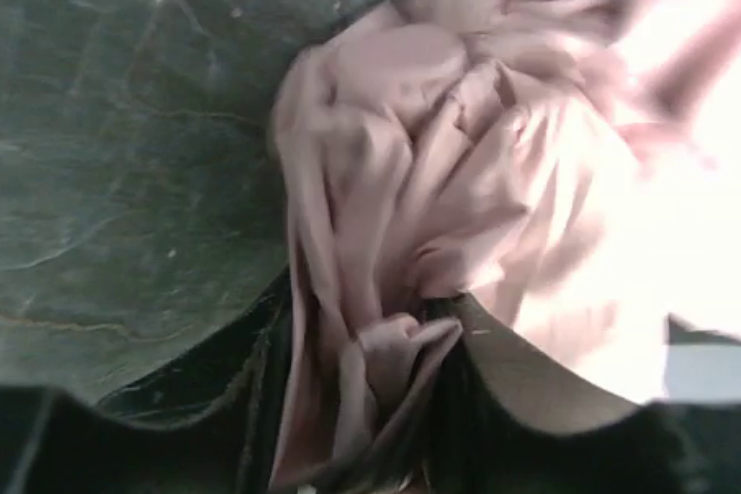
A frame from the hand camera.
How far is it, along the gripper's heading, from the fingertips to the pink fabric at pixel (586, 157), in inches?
The pink fabric at pixel (586, 157): 0.5 inches.
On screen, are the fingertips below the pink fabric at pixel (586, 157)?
Yes.
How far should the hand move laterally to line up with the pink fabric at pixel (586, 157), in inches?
1.9 inches to the right to line up with the pink fabric at pixel (586, 157).
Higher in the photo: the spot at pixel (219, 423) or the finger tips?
In the photo, the finger tips appear higher than the spot at pixel (219, 423).
